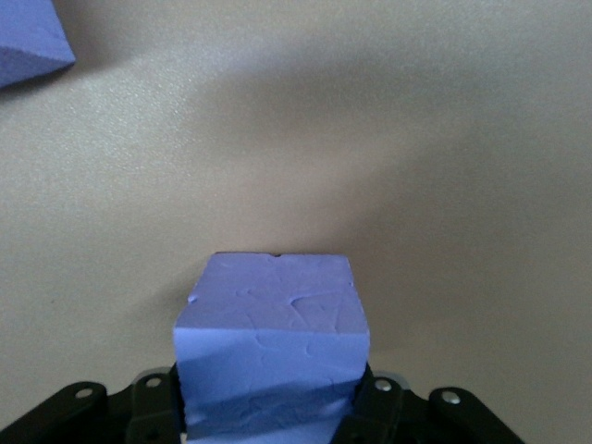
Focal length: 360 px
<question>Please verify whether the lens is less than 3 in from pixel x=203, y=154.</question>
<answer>No.</answer>
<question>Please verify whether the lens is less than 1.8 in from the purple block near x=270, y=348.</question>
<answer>No.</answer>
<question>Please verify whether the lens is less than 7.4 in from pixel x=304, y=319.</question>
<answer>Yes.</answer>
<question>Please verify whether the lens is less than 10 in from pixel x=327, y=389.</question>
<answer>Yes.</answer>
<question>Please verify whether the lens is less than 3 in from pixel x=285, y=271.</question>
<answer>No.</answer>
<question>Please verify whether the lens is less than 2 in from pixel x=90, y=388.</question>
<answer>No.</answer>
